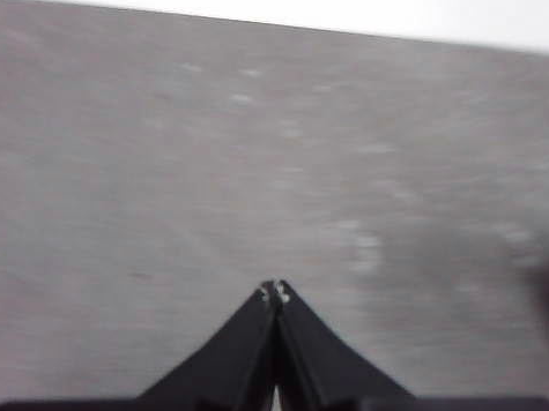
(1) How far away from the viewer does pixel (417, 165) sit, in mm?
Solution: Pixel (417, 165) sits about 466 mm away.
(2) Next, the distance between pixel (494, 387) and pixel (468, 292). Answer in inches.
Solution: Roughly 2.9 in in a straight line.
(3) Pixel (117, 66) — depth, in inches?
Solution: 21.3 in from the camera.
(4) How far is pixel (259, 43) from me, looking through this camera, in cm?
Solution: Around 68.6 cm.
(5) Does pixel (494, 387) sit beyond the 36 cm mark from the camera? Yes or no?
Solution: No.
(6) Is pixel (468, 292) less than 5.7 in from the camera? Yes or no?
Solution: No.
